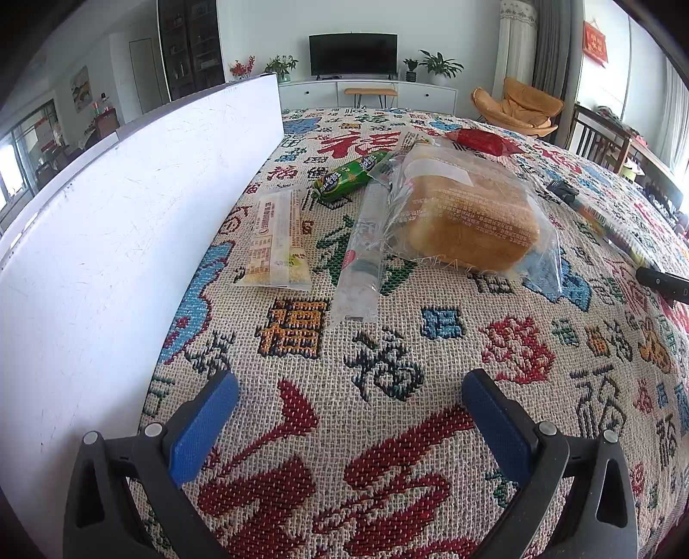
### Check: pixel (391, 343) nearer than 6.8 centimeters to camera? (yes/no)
No.

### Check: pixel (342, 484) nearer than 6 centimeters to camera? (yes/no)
No.

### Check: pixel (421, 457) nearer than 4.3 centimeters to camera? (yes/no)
No.

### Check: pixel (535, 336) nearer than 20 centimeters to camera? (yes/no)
Yes.

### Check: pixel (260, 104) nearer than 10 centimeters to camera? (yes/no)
No.

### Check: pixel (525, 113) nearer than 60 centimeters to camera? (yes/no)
No.

